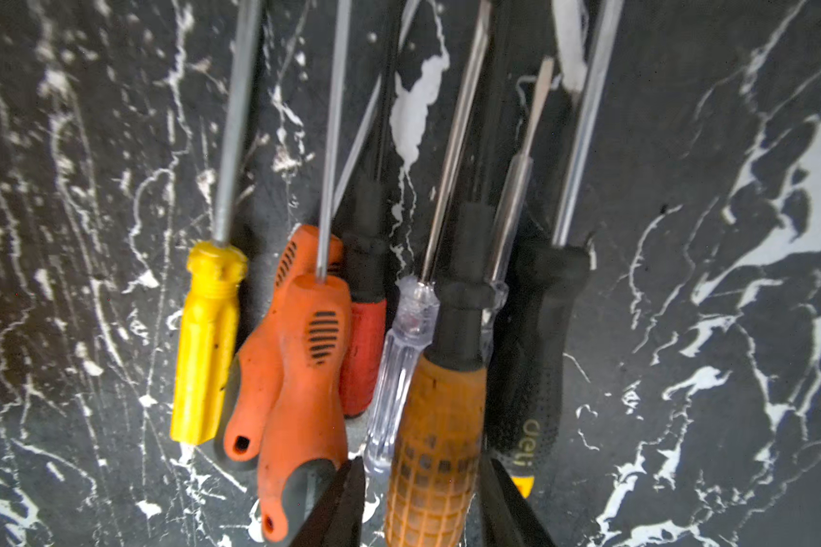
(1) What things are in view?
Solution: Several screwdrivers and dark gripper fingers.
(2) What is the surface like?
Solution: It is a dark, marble-patterned surface with white veins.
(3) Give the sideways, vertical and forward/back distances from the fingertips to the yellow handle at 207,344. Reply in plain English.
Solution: Head 7.0 centimetres left, 2.7 centimetres up and 2.3 centimetres forward.
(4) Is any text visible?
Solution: Yes, the word "deli" is visible on a black handle.
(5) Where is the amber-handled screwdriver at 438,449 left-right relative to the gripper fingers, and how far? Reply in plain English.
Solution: Probably 0.4 centimetres right.
